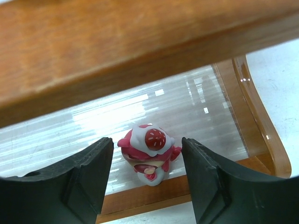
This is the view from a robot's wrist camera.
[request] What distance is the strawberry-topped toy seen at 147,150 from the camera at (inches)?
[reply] 4.4
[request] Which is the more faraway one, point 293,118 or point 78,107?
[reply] point 78,107
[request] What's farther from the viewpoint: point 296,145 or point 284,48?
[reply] point 284,48
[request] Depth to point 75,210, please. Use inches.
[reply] 3.1
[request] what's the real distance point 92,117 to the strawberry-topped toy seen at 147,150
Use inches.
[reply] 4.1
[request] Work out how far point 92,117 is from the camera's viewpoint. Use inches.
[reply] 7.7
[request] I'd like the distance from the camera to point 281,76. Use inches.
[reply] 7.1
